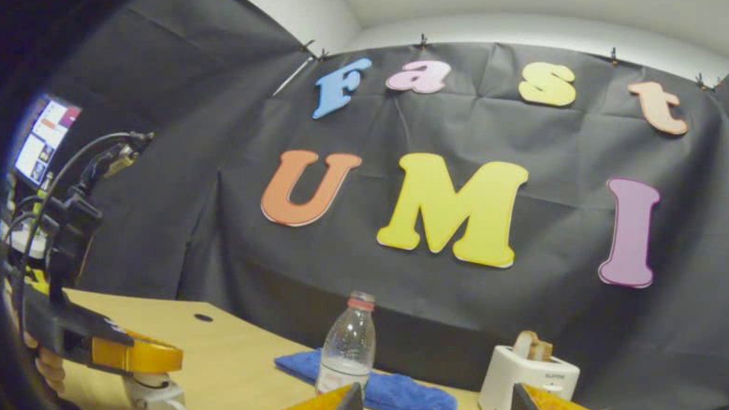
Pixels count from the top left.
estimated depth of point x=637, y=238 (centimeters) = 47.4
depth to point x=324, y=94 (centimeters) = 133.0
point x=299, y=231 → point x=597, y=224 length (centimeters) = 85.0
